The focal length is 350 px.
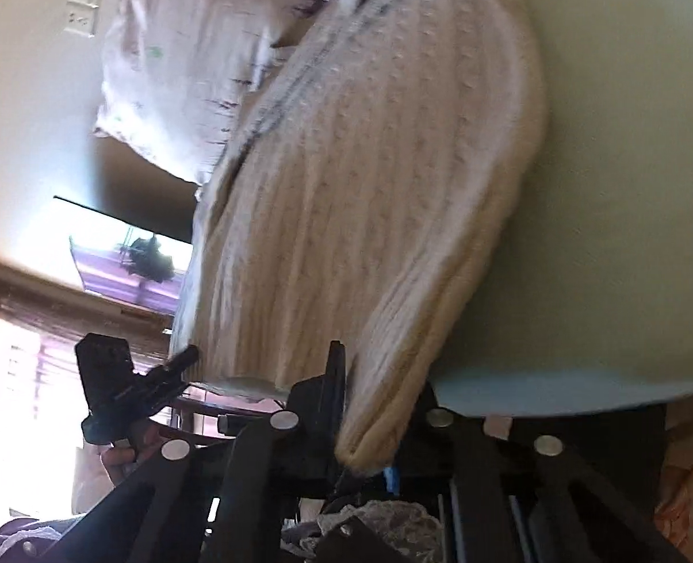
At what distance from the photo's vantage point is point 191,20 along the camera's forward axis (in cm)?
36.9

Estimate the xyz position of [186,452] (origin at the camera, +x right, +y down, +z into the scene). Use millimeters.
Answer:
(-37, 39, 68)

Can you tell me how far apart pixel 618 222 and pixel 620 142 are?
23 millimetres

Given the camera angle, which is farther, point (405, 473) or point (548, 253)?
point (548, 253)

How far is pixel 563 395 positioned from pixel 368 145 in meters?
0.133

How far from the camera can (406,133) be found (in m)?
0.136

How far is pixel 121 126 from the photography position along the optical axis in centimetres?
57.7

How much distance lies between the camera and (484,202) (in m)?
0.086

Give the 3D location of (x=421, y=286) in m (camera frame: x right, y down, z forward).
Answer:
(0.019, 0.001, 0.089)

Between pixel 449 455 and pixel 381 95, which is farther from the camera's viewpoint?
pixel 381 95

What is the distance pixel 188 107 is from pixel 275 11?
234 millimetres

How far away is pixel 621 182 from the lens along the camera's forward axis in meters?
0.070

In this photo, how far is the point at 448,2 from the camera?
12.4 centimetres

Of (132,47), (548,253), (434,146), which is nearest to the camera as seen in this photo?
(548,253)

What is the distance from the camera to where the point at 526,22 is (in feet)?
0.298

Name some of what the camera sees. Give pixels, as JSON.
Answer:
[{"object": "sweater", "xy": [361, 187]}]

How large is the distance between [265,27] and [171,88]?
0.206 metres

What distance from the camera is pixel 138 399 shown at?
0.301 m
